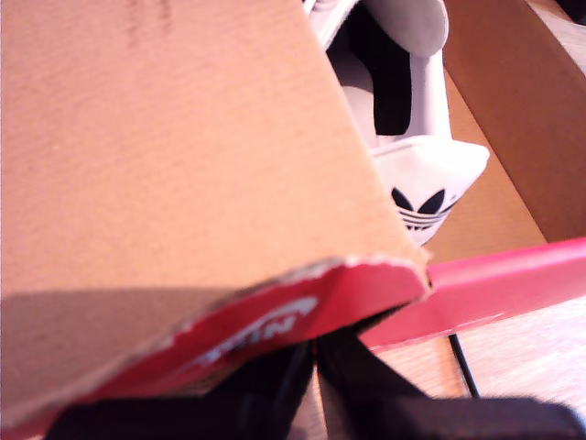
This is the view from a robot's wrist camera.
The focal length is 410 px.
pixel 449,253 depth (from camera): 25.5cm
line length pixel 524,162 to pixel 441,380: 17.3cm
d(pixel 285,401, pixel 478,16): 33.6cm
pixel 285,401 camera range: 8.3cm
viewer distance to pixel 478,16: 31.8cm
